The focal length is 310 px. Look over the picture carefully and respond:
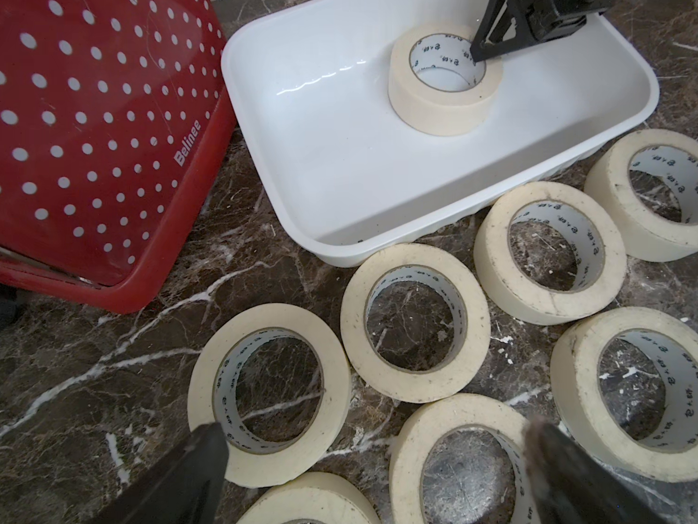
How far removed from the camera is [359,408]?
25.7cm

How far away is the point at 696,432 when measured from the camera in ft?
0.67

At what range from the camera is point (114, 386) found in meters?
0.28

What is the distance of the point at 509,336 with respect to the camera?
265 mm

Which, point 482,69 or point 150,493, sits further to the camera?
point 482,69

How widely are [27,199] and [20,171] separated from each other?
0.58 inches

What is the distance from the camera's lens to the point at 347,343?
0.24 meters

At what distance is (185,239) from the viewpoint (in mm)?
302

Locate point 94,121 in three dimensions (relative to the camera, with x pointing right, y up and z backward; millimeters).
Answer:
(-157, 82, -210)

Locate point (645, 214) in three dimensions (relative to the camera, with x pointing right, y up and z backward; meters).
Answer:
(0.260, 0.039, -0.253)

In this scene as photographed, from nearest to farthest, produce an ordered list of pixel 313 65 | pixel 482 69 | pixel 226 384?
pixel 226 384 → pixel 482 69 → pixel 313 65

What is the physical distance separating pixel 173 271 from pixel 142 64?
0.16 m

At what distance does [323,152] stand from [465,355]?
0.23 m

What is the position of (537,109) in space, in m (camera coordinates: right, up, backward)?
(0.214, 0.162, -0.338)

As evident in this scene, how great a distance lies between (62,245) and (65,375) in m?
0.14

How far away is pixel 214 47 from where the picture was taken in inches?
11.94

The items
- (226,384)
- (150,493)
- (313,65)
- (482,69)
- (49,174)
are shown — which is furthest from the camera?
(313,65)

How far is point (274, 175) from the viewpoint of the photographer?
264mm

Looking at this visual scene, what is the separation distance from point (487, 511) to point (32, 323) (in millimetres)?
408

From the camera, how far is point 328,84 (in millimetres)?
360

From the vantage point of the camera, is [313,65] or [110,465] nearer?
[110,465]

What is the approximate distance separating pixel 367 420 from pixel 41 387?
0.888 ft

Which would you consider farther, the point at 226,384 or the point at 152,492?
the point at 226,384
